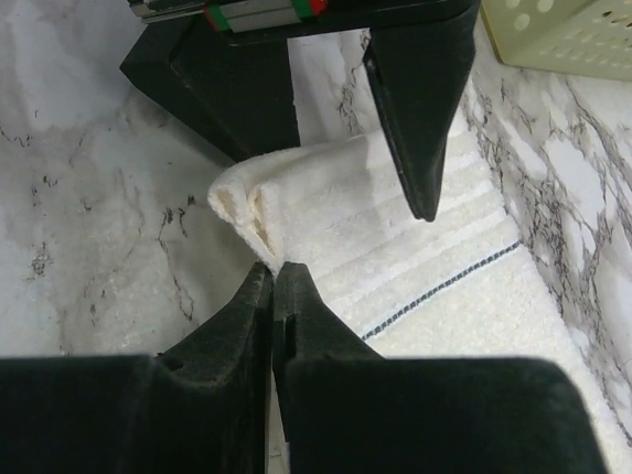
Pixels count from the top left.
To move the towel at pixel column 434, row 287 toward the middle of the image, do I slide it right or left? left
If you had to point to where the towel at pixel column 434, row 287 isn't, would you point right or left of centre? left
